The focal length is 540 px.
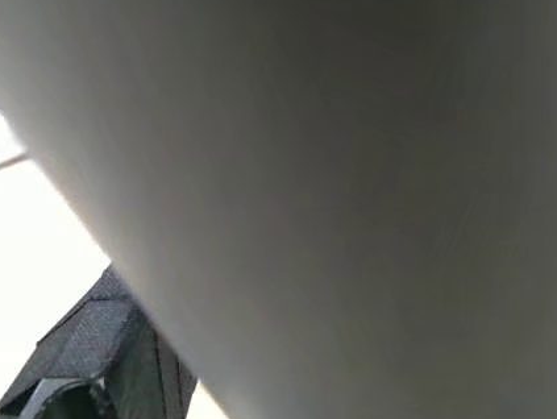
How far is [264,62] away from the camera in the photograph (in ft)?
0.135

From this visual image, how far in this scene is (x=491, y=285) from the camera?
48mm

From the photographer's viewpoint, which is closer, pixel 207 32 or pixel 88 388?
pixel 207 32

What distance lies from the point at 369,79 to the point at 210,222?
21mm

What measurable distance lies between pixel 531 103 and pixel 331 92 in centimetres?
1.9

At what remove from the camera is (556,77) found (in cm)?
4.8

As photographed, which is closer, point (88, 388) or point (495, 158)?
point (495, 158)

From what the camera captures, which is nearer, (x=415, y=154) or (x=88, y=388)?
(x=415, y=154)

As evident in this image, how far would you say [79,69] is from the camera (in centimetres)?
5.1

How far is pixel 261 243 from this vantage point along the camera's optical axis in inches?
1.97

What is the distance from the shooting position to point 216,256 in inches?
2.14

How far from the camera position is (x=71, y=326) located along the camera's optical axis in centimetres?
7.3

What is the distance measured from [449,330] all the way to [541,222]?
0.013 metres

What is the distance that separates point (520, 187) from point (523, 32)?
1.3cm

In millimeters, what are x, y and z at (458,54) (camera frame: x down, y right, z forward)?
(-12, 14, 39)

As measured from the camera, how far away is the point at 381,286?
0.049 metres

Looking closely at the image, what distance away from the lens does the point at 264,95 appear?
4.2cm

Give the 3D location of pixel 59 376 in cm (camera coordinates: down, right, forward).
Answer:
(1.9, -2.5, 6.5)

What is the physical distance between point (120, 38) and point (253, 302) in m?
0.028

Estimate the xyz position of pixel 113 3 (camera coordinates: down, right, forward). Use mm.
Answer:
(-17, -13, 44)
